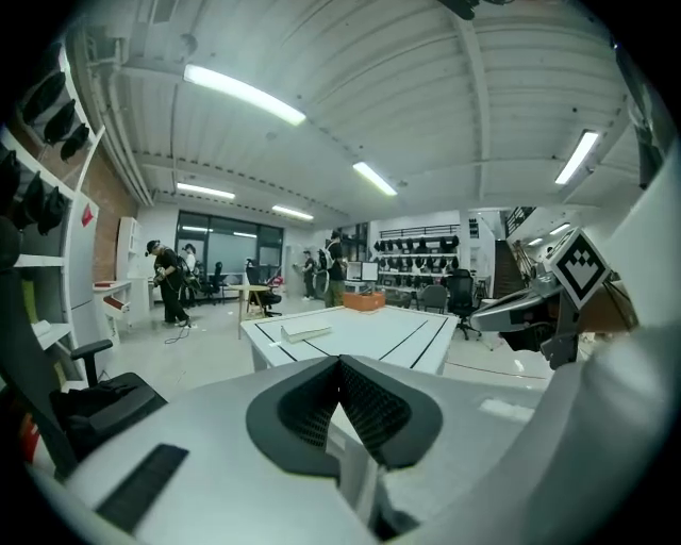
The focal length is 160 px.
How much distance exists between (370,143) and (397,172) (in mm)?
891

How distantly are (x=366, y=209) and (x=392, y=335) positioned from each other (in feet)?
14.932

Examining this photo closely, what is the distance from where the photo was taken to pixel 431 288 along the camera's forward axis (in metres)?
2.811

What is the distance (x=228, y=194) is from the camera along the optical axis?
2.796 meters

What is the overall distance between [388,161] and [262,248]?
4344 mm

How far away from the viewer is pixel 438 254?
3.050 m

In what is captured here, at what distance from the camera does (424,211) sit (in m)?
3.704

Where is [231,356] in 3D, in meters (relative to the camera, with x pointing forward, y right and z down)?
(1.528, -1.236, 0.944)

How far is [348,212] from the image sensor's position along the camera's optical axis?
15.940 feet

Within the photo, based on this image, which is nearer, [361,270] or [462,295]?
[462,295]

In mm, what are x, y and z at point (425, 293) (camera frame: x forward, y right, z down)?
(2862, 1654, 369)

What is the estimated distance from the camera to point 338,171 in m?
2.763

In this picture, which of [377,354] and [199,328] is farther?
[199,328]

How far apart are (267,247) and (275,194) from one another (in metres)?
2.130

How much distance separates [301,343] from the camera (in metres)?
0.438

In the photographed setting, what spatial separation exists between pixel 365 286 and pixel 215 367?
10.426 ft

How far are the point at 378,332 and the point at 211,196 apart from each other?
5.097 meters

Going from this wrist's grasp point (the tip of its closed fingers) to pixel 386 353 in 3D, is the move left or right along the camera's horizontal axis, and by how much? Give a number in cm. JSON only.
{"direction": "right", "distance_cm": 11.8}

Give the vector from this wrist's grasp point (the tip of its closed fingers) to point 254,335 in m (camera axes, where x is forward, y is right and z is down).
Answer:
(0.344, -0.273, 0.141)

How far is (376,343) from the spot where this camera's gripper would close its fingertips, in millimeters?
394

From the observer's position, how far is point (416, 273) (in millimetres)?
3390

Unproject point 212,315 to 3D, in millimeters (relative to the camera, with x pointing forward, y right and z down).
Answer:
(2705, -2562, 841)

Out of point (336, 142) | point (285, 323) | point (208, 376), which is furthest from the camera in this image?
point (336, 142)

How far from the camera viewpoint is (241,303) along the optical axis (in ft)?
6.864

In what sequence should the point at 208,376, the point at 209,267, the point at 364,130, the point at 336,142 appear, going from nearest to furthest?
the point at 208,376 < the point at 364,130 < the point at 336,142 < the point at 209,267

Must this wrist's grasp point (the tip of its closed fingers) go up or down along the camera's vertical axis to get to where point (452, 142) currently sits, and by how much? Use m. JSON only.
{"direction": "up", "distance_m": 1.925}

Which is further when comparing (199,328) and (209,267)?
(209,267)
